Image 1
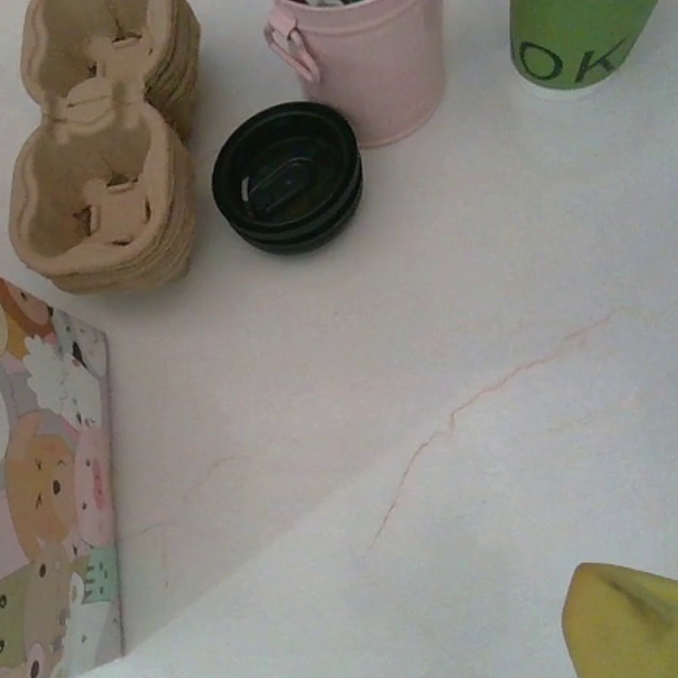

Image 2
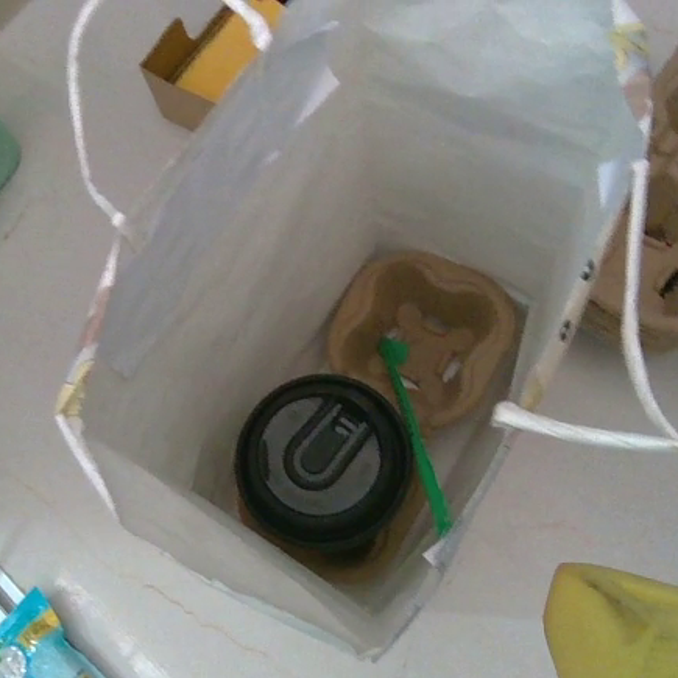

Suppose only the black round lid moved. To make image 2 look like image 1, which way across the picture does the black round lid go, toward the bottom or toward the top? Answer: toward the top
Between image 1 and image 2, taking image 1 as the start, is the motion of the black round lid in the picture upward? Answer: no
